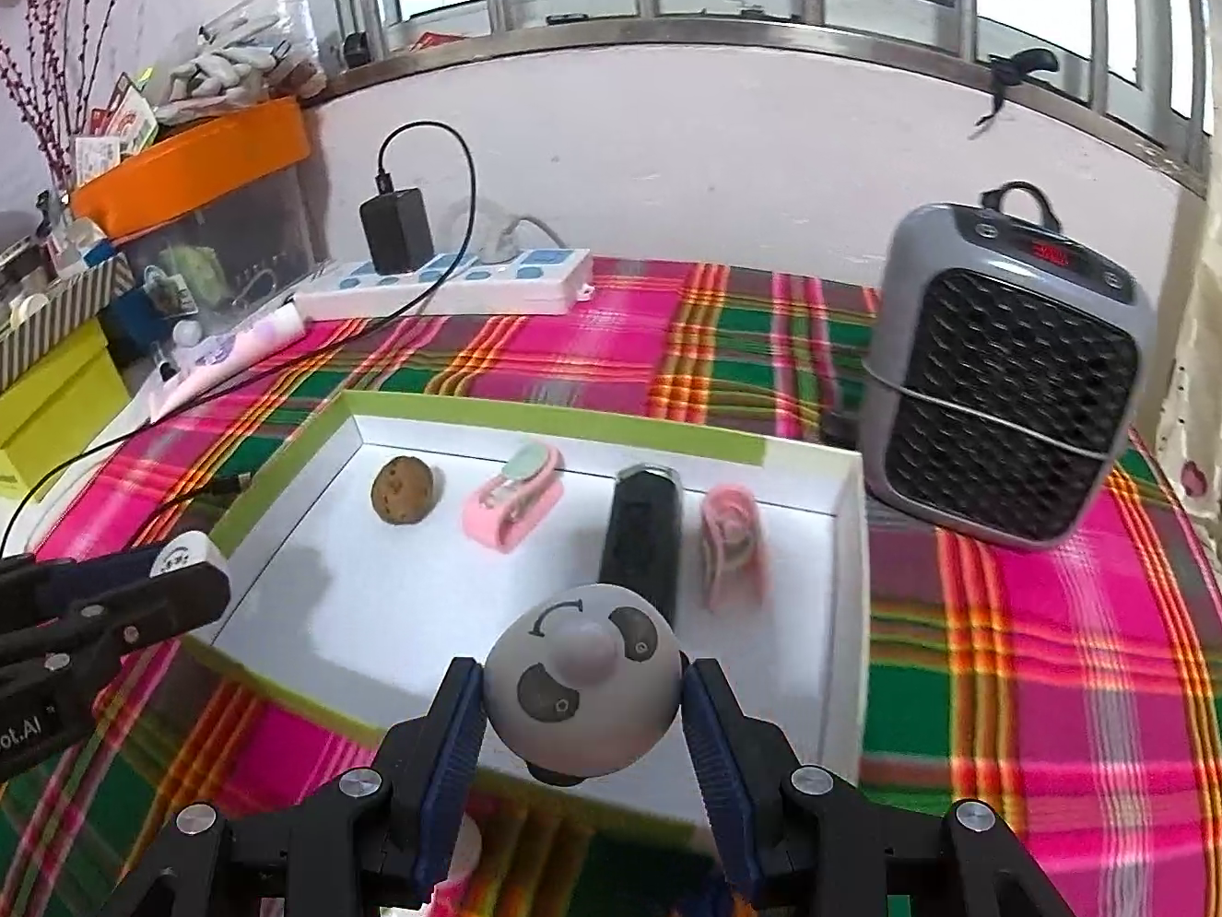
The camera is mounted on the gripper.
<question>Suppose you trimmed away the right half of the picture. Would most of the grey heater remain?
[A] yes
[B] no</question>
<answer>B</answer>
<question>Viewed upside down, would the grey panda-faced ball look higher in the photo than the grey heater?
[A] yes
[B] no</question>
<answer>A</answer>
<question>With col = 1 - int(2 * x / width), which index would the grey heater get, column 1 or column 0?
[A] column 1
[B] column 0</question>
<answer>B</answer>
